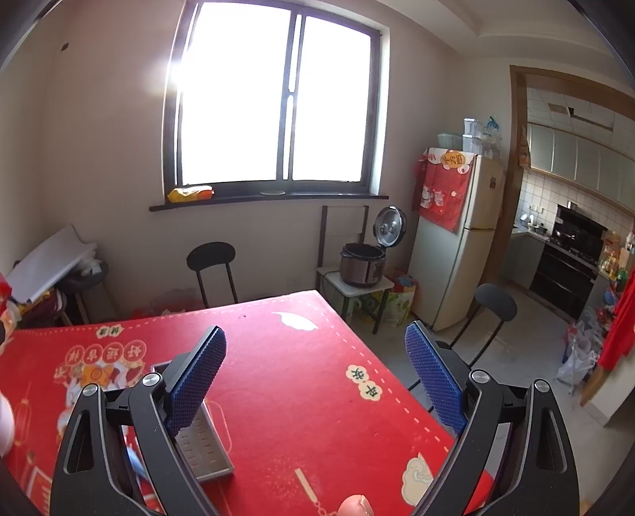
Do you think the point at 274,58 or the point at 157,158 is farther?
the point at 274,58

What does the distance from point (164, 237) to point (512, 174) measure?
2468 millimetres

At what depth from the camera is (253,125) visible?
1279 mm

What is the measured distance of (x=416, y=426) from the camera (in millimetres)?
384

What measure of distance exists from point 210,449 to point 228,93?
1.578m

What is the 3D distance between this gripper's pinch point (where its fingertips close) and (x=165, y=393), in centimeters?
8.3

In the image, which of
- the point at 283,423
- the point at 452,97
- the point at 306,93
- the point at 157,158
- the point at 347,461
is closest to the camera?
the point at 347,461

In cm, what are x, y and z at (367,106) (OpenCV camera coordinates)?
(40.6, -117.4, 152.3)

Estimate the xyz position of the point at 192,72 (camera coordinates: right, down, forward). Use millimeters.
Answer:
(-688, -1086, 946)

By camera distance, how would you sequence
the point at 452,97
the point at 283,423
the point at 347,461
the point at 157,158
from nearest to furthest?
the point at 347,461 → the point at 283,423 → the point at 157,158 → the point at 452,97

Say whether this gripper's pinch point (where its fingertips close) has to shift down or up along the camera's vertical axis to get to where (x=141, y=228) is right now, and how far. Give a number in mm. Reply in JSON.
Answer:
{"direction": "up", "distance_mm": 232}

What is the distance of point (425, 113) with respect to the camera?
1579 millimetres

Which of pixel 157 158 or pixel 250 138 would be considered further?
pixel 250 138

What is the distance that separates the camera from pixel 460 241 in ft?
4.767

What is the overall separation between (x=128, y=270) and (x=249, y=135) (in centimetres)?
107.3

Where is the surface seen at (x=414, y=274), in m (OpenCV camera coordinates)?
(0.838, 0.091, 1.902)

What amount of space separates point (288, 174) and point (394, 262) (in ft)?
3.759

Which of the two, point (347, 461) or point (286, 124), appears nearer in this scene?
point (347, 461)

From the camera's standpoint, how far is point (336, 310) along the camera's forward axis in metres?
1.683

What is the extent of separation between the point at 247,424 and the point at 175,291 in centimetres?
116.3

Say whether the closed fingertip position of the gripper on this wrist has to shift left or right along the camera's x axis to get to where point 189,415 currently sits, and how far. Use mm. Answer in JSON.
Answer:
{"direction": "left", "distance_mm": 48}

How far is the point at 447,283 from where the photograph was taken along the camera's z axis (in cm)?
160.1

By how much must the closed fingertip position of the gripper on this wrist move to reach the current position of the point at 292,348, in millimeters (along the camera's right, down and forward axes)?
(-54, 177, 464)

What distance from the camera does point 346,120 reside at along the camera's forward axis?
5.022 ft

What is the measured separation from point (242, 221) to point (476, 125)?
1.655m

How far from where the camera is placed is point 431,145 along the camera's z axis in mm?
1721

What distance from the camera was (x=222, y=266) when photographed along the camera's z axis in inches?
55.09
